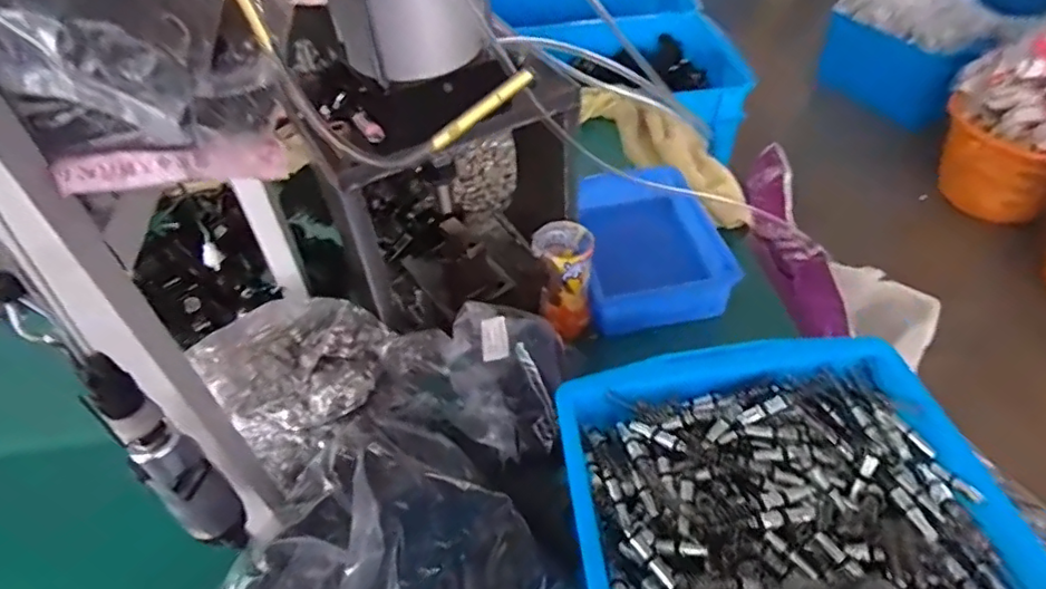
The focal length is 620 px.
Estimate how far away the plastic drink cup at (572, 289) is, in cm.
75.3
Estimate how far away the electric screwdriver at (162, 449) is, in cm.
42.9
